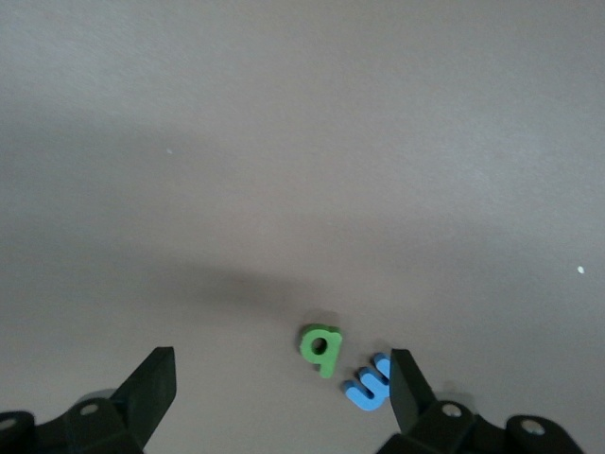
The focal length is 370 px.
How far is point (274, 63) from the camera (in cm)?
19.8
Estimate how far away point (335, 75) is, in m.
0.200
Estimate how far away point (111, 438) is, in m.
0.086
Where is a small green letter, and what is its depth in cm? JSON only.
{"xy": [319, 342], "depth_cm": 23.0}
